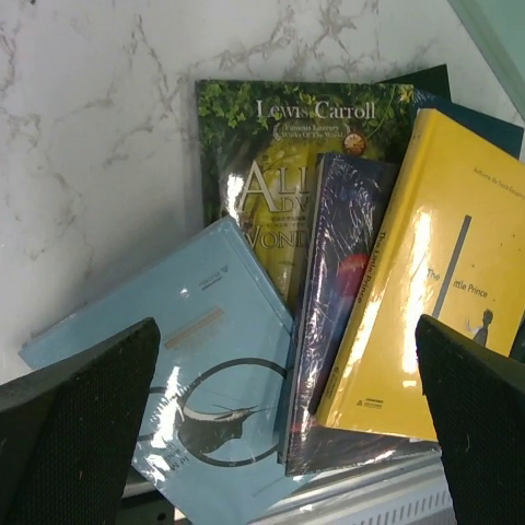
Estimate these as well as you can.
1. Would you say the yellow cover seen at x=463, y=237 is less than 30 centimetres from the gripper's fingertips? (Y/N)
Y
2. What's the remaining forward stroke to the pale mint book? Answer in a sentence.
The pale mint book is 1 centimetre ahead.
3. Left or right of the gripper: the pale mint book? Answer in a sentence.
I'd say left.
